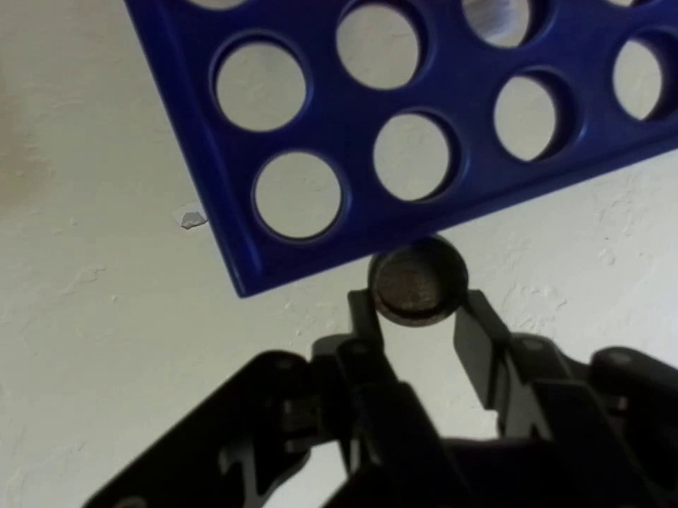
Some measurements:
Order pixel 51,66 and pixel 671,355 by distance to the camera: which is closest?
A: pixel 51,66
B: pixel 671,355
A: pixel 51,66
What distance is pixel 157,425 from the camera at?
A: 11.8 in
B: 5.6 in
A: 11.8 in
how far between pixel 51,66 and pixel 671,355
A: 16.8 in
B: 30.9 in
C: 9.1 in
A: 16.8 in
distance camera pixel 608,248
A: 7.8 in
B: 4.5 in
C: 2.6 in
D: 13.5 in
D: 13.5 in
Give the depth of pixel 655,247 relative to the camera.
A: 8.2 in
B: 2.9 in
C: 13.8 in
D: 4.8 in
C: 13.8 in
